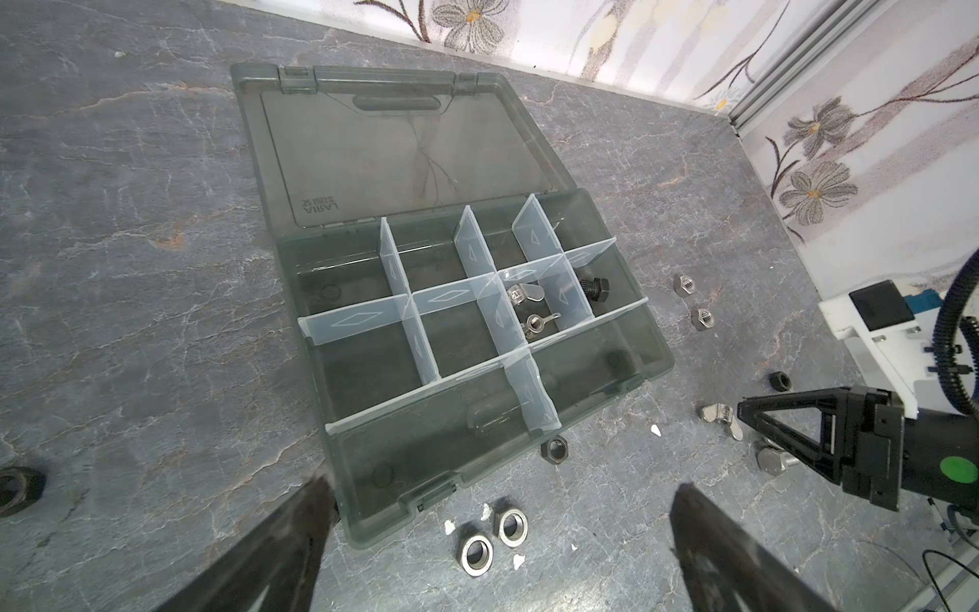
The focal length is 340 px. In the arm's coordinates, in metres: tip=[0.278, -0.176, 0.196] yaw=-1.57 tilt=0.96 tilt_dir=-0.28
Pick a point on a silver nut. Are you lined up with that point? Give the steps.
Silver nut: at (701, 317)
Where the gripper would land if it went straight down: (405, 484)
Offset right in the image: about 0.339 m
Offset up in the image: about 0.167 m
Image right, in the arm's axes = (cos(yaw), sin(yaw)) = (cos(-1.57), sin(-1.57)) = (0.001, -1.000)
Image up, in the arm's axes = (-sin(yaw), cos(yaw)) = (1.000, 0.001)
Move = offset right * image right + offset up * image up = 0.339 * (0.001, -1.000) + 0.167 * (1.000, 0.001) = (0.167, -0.339) m
New position = tip + move = (0.278, -0.176) + (0.167, -0.339) = (0.445, -0.515) m
Length of the move = sqrt(0.167^2 + (-0.339)^2) = 0.378 m
Lined up (within 0.02 m)? 0.378 >= 0.02, so no
